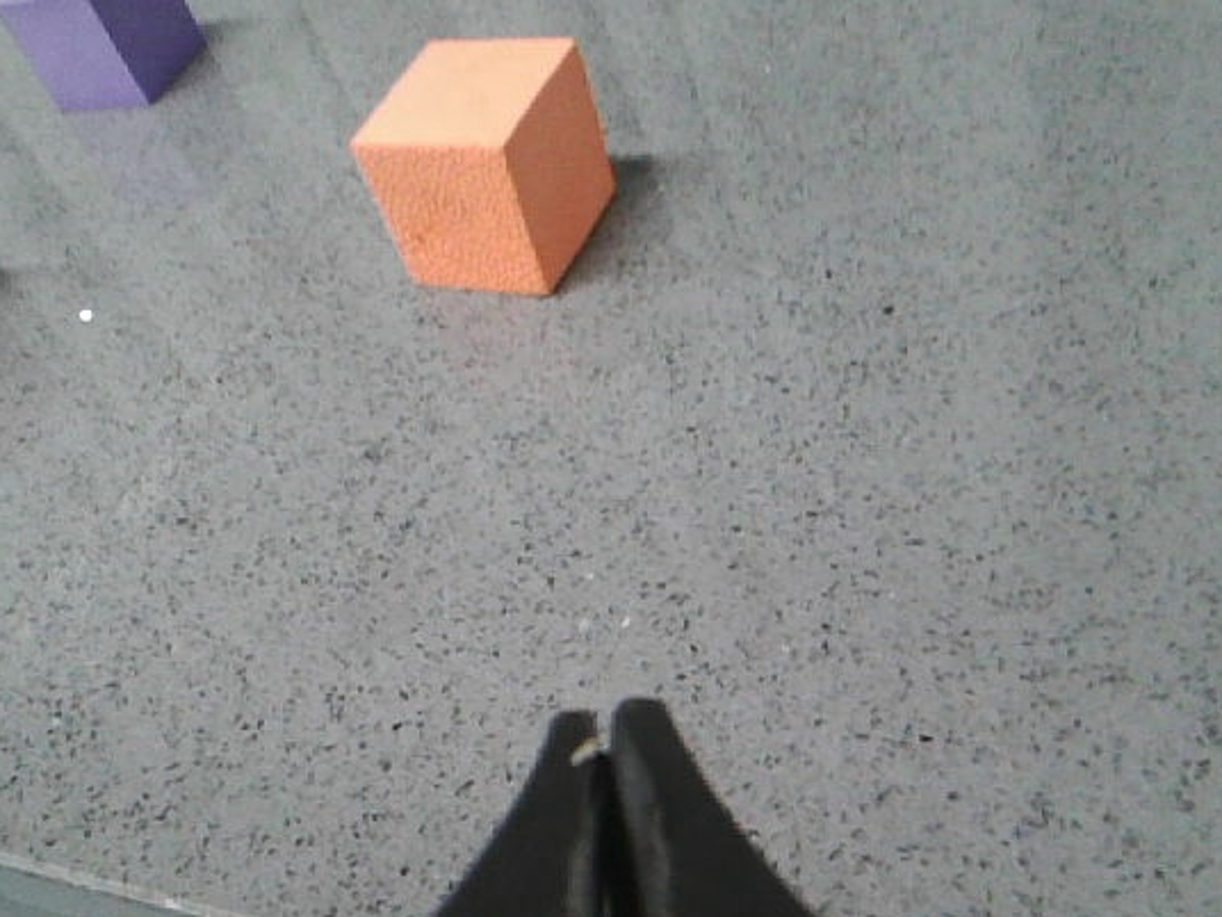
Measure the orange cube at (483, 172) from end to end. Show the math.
Real span ≈ 8.5 cm
Edge pixels: (483, 39), (483, 288)
Span in the image = 288 - 39 = 249 px
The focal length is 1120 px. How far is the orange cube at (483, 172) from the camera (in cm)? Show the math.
Distance = focal length · real span / span in the image = 1120 · 8.5 / 249 = 38.2 cm
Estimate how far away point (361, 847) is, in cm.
27.1
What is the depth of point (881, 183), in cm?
38.8
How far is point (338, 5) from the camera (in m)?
0.594
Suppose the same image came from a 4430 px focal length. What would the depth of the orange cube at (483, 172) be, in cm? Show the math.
Distance = focal length · real span / span in the image = 4430 · 8.5 / 249 = 151.2 cm
